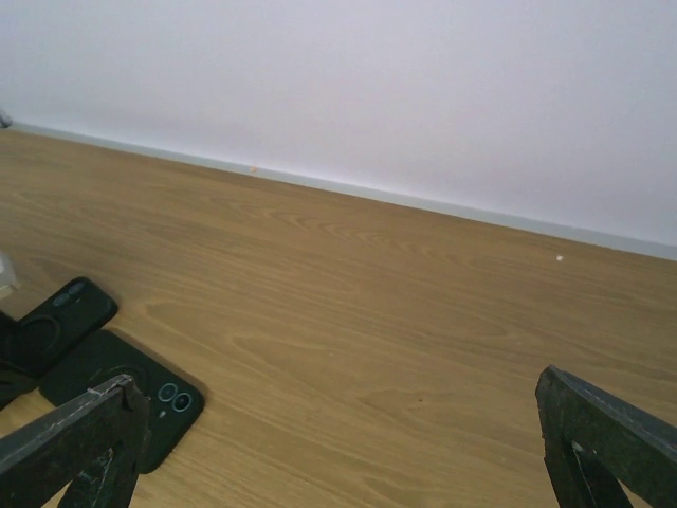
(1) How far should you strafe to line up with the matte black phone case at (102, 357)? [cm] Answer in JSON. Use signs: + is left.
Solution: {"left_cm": 22.4}
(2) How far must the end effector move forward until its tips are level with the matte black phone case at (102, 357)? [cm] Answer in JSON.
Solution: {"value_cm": 23.2}
